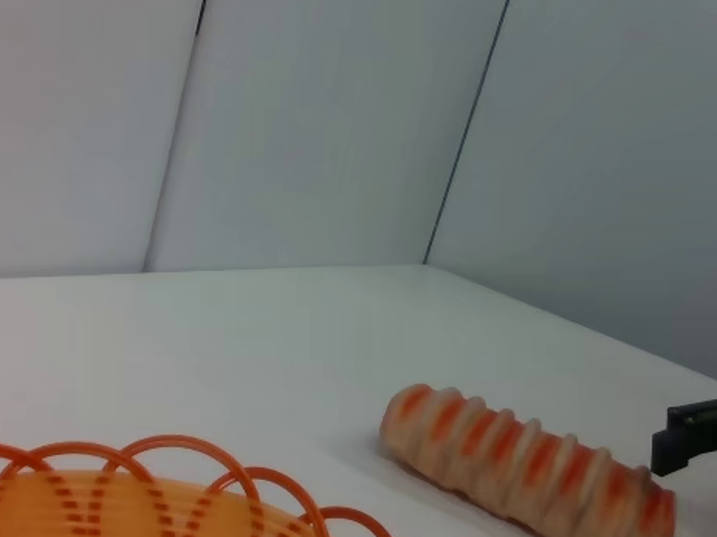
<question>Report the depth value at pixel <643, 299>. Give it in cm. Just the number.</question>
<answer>93.6</answer>
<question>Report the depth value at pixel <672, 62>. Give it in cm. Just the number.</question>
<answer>89.8</answer>
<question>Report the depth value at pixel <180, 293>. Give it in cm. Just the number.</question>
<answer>64.5</answer>
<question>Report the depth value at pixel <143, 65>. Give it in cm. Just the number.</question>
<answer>59.9</answer>
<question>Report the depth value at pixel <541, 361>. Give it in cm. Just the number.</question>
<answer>73.8</answer>
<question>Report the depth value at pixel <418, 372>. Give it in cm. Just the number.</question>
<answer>62.4</answer>
